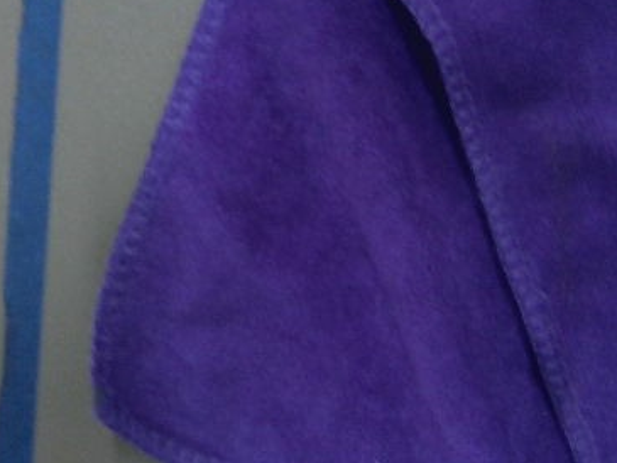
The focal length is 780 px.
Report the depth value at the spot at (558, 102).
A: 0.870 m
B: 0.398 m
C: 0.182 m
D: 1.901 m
C: 0.182 m

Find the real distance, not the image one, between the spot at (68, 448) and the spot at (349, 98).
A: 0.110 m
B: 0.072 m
A: 0.110 m

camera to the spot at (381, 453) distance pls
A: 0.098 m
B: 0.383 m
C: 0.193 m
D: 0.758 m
C: 0.193 m

